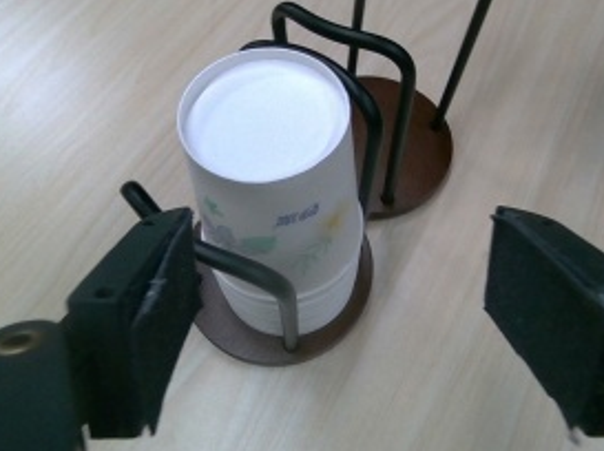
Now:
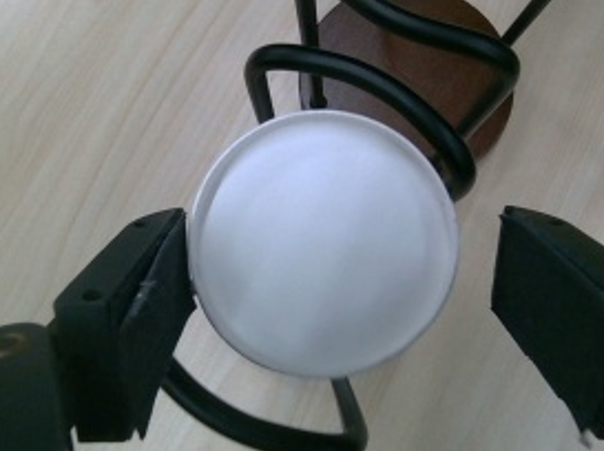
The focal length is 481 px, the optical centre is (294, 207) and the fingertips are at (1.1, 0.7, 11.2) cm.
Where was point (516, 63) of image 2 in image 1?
[411, 65]
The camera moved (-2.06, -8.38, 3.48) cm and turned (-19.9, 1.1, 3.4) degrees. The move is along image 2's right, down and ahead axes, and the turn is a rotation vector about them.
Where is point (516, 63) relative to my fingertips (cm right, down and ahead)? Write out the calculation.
Match in image 1: (411, 65)
Lens distortion: small
With the camera's turn undone = (411, 65) rotated by (19.9, -1.1, -3.4) degrees = (407, -154)
Shift in y = -154 - 63 = -217 px
Pixels from centre = -154 - 207 = -361 px
Depth = (focal length * move down - pixels from centre * move ahead) / shift = (481 * (-8.38) - (-361) * 3.48) / (-217) = (-4030.78 - (-1256.28)) / (-217) = -2774.5 / (-217) = 12.8 cm
Right of the camera = (x - centre x) * depth / focal length = (516 - 294) * 12.8 / 481 = 5.9 cm
Down from the camera = (y - centre y) * depth / focal length = (63 - 207) * 12.8 / 481 = -3.8 cm
Offset = (right, down, depth) - fingertips = (5.9, -3.8, 12.8) - (1.1, 0.7, 11.2) = (4.8, -4.5, 1.6) cm
Between the fingers? no
